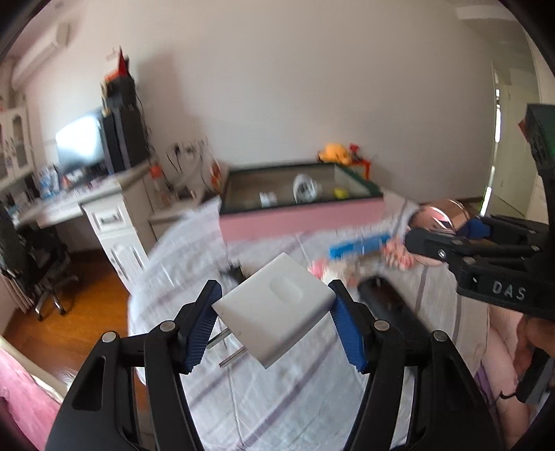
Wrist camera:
how far past point <353, 207> is point <145, 234>, depth-wise
Answer in centimetres. Just the number.
Answer: 68.7
What's the camera depth reading for point <249, 386> in centimetres? Just the number.
Answer: 14.3
Given point <358, 99> and point <140, 319>, return the one closer to the camera.
Answer: point <140, 319>
From the camera's viewpoint, is point <191, 205> closer in than point <398, 334>? (yes/no)
Answer: no
